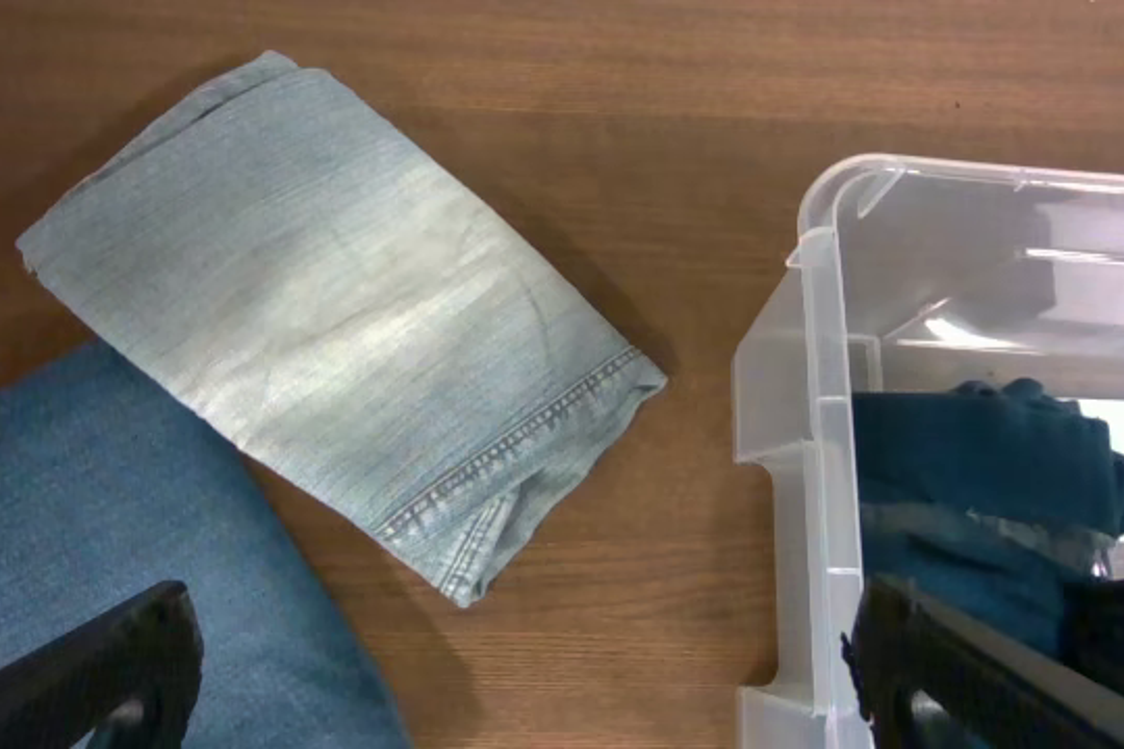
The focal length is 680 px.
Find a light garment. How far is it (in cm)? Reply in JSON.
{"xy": [273, 252], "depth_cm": 30.1}
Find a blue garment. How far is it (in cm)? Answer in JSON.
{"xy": [80, 498], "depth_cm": 26.9}
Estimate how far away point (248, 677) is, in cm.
26.0
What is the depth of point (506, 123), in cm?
38.8
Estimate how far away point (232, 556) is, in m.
0.275
